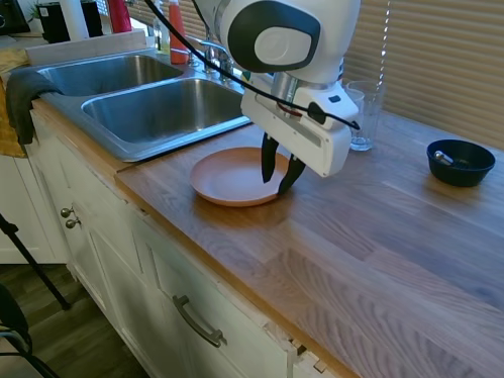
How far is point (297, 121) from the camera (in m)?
0.57
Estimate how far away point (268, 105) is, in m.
0.61
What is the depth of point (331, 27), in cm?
47.5
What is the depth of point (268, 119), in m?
0.61
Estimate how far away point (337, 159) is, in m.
0.55
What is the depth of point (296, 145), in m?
0.59
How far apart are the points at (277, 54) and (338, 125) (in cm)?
12.7
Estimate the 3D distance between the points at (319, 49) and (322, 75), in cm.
3.7
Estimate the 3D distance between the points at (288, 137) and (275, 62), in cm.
15.6
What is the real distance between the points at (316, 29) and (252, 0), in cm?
8.0
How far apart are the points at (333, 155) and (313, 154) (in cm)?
3.9
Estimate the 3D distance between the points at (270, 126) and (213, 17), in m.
0.19
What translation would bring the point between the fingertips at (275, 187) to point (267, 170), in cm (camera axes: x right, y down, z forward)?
-1.3, -2.9, -1.5
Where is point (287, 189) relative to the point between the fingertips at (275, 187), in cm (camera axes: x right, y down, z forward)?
2.1, 0.3, -3.0
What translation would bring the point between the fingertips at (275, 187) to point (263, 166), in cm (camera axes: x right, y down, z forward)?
-2.0, -3.6, -1.3
